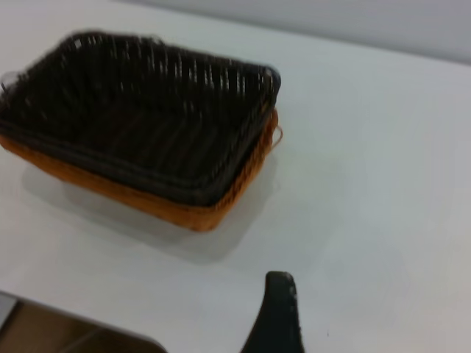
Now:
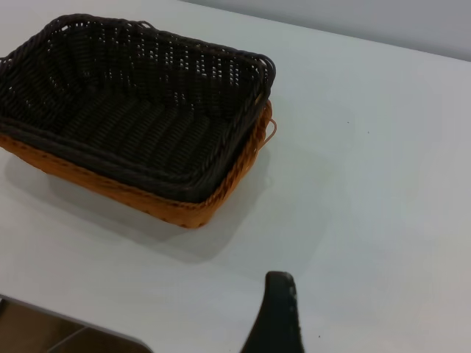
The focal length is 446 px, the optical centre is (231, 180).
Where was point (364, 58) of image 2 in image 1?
[368, 65]
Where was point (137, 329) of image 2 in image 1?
[152, 329]
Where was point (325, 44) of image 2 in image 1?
[329, 52]
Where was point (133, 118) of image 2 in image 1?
[145, 128]
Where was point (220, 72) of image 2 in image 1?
[227, 83]
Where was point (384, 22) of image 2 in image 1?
[387, 29]
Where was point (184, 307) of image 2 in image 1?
[196, 307]
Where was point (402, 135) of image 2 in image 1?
[405, 139]
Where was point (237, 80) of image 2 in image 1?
[244, 90]
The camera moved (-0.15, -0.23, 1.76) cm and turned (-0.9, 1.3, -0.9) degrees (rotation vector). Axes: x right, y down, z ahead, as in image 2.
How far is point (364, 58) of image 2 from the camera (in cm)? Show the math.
Match in image 1: (368, 65)
Lens distortion: small
With the camera's turn undone = (368, 65) rotated by (0.9, -1.3, 0.9) degrees = (359, 60)
Shift in x = 359 - 364 = -5 px, too small to triangulate
Depth by eye ≈ 61.9 cm
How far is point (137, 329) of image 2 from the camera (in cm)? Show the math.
Match in image 1: (152, 329)
Lens distortion: small
With the camera's turn undone = (152, 329) rotated by (0.9, -1.3, 0.9) degrees = (140, 321)
Shift in y = 321 - 329 = -8 px, too small to triangulate
Depth by eye ≈ 41.5 cm
